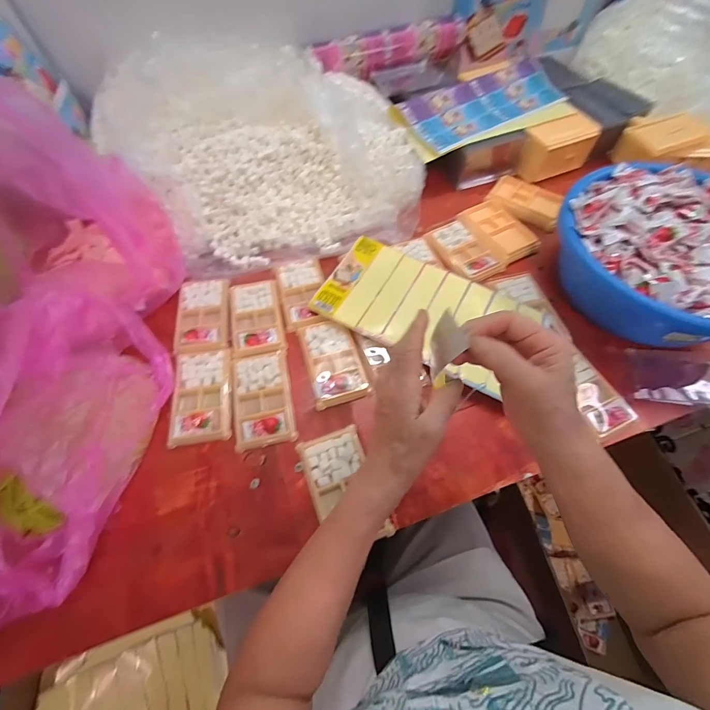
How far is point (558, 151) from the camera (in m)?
0.666
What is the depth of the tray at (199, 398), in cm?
48.8
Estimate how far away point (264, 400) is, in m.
0.477
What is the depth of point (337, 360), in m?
0.504
